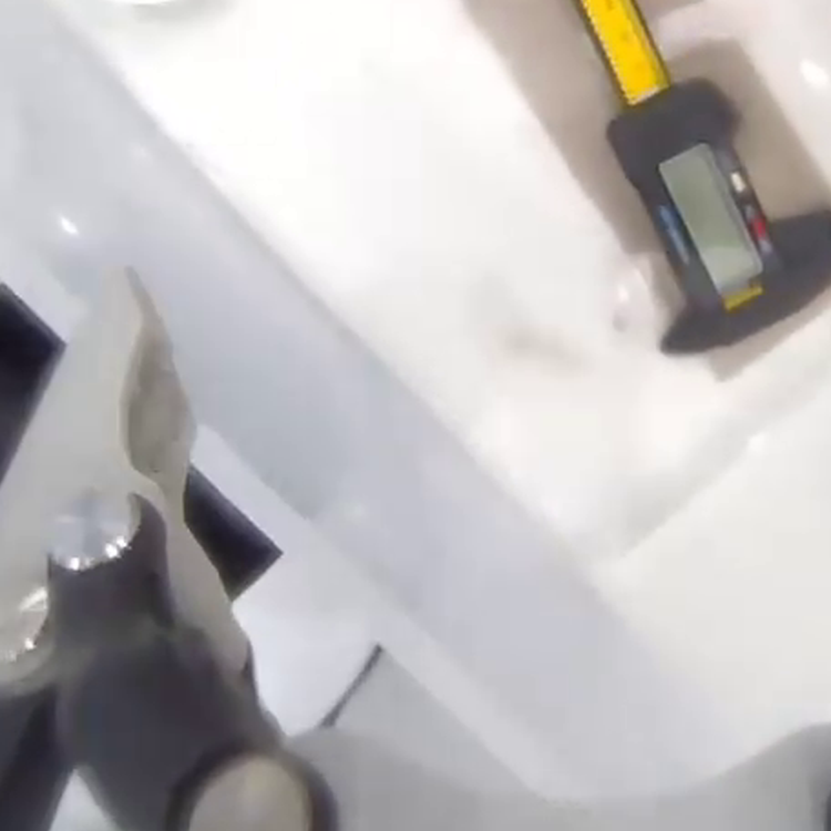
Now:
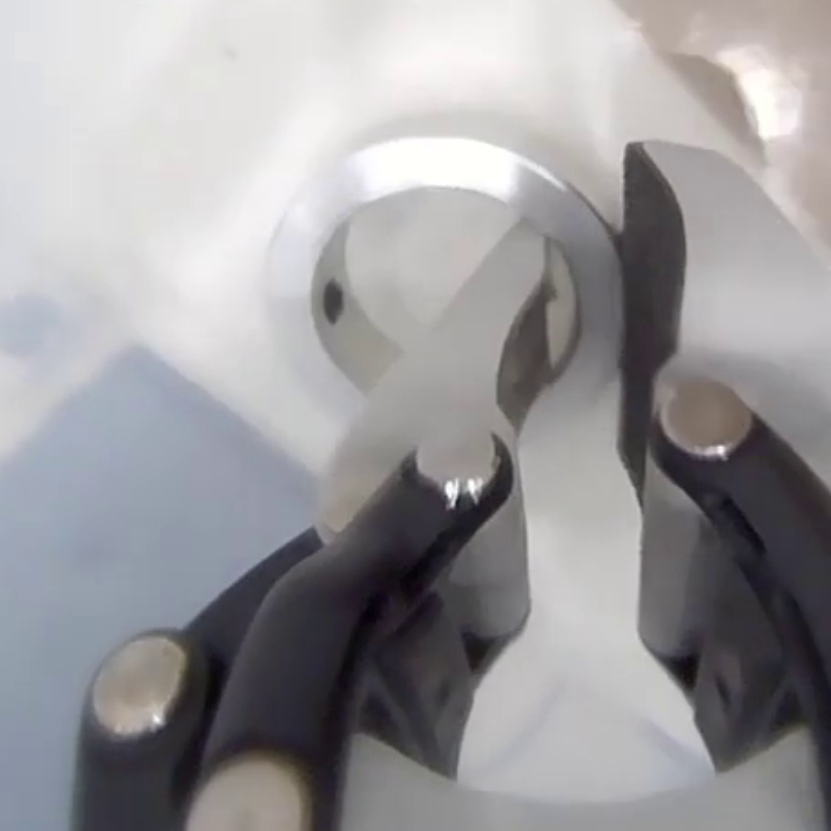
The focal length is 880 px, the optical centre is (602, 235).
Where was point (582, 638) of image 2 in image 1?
[262, 207]
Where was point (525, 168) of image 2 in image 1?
out of view
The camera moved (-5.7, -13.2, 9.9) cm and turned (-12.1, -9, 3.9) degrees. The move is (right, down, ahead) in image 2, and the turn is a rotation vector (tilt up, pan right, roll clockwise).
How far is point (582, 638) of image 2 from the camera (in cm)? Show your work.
Same point in image 1: (262, 207)
Lens distortion: small
With the camera's turn undone = (262, 207) rotated by (12.1, 9, -3.9) degrees = (399, 41)
Parallax in y = 41 - 638 = -597 px
Pixels from centre = 41 - 235 = -194 px
Depth = (focal length * move down - pixels from centre * move ahead) / parallax = (880 * (-13.2) - (-194) * 9.9) / (-597) = (-11616 - (-1920.6)) / (-597) = -9695.4 / (-597) = 16.2 cm
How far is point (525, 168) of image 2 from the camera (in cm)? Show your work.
Same point in image 1: out of view, so can't triangulate
Depth by eye ≈ 12.7 cm
